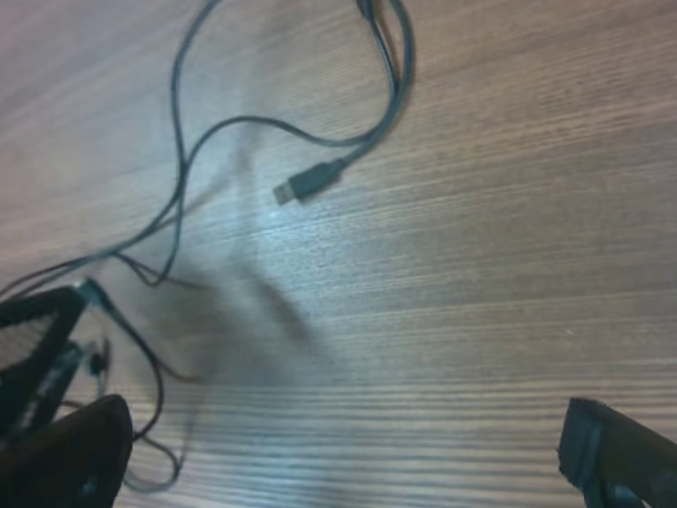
**Roughly how far is the spot at pixel (x=485, y=137) from the spot at pixel (x=584, y=448) in the actual scene? In centimeters, please.**
approximately 19.9 centimeters

**Camera distance of the spot at pixel (x=584, y=448)? In centimeters, please.**
approximately 8.8 centimeters

**what depth is the spot at pixel (x=587, y=418) at
In centimeters, please.**
approximately 8.8 centimeters

